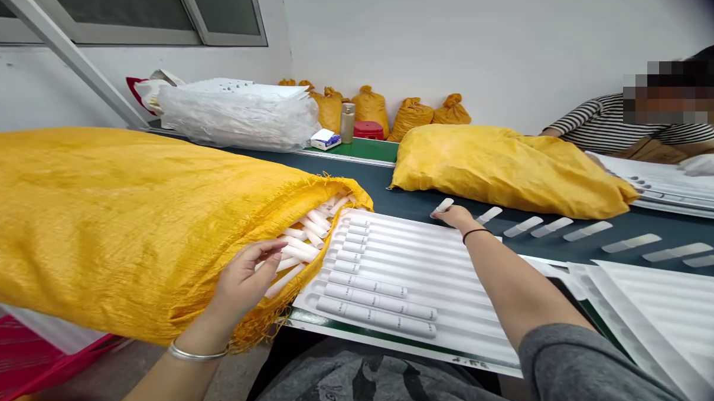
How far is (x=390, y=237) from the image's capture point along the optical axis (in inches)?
18.39

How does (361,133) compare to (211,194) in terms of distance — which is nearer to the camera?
(211,194)

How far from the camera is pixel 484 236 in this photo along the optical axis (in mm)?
364

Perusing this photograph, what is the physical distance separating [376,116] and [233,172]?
188.1 cm

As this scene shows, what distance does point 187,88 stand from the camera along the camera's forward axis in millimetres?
594

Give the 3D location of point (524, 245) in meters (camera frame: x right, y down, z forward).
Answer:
(0.463, 0.167, 0.530)

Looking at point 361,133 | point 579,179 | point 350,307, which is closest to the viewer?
point 350,307

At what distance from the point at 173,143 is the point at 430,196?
840mm

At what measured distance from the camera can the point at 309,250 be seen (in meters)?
0.40

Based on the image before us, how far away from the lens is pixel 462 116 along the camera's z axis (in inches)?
79.48

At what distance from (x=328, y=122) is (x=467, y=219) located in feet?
5.77

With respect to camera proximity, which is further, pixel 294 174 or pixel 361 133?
pixel 361 133

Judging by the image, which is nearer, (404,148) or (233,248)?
(233,248)

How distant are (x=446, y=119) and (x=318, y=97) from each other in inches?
56.20

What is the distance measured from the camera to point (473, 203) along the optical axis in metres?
0.67

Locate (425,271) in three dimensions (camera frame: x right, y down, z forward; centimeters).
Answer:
(14.9, 20.4, 41.2)

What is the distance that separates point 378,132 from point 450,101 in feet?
3.22

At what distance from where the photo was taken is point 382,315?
32.9 centimetres

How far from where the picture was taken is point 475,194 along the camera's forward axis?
60.4cm

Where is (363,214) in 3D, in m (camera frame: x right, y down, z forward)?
(0.016, 0.051, 0.504)

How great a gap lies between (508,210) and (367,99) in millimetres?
1887

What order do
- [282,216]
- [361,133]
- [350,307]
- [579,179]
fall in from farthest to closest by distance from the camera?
[361,133] → [579,179] → [282,216] → [350,307]

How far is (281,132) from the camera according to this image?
25.91 inches
